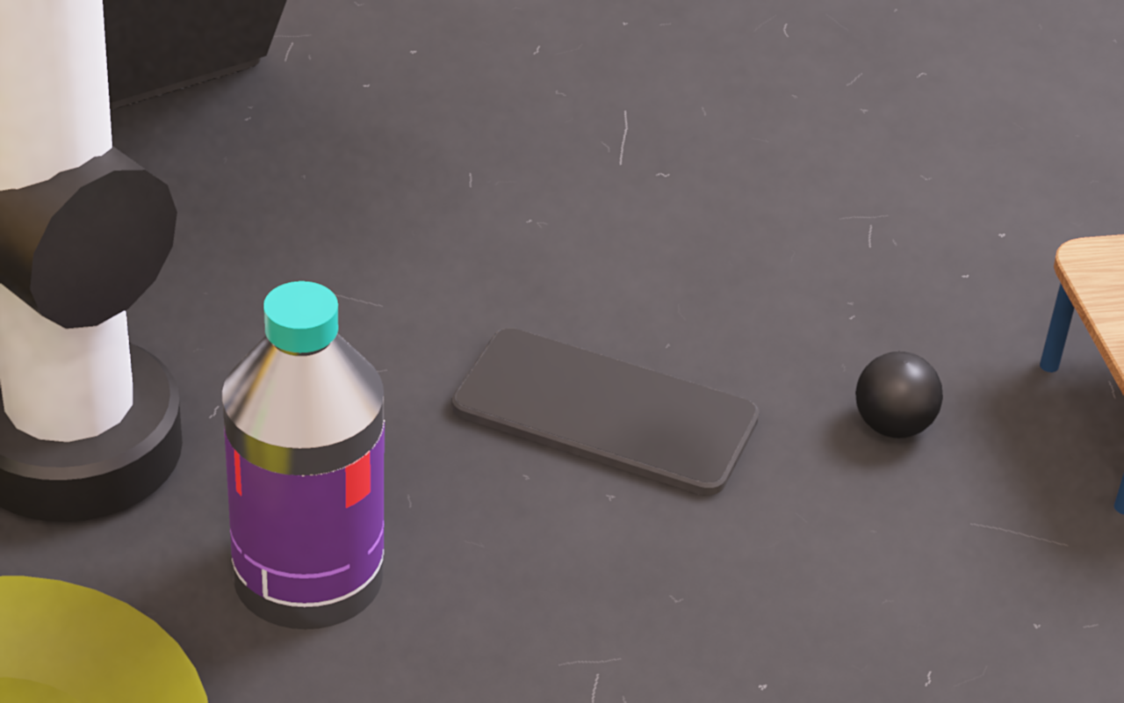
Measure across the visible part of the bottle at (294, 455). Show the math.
Actual size ≈ 6.7 cm
Endpoints: (226, 455), (383, 455)
Size in the image = 383 - 226 = 157 px
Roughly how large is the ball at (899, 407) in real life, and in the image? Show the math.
Actual size ≈ 4.2 cm
Endpoints: (899, 351), (899, 438)
Size in the image = 438 - 351 = 87 px
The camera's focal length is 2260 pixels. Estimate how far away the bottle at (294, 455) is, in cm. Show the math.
Distance from the camera = focal length * actual size / size in the image = 2260 * 6.7 / 157 = 96.4 cm
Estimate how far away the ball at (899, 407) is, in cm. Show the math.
Distance from the camera = focal length * actual size / size in the image = 2260 * 4.2 / 87 = 109.1 cm
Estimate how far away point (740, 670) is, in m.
1.003
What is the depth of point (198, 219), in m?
1.227
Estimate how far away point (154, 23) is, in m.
1.231
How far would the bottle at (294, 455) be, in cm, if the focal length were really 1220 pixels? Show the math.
Distance from the camera = focal length * actual size / size in the image = 1220 * 6.7 / 157 = 52.1 cm
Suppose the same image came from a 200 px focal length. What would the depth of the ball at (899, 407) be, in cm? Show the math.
Distance from the camera = focal length * actual size / size in the image = 200 * 4.2 / 87 = 9.7 cm
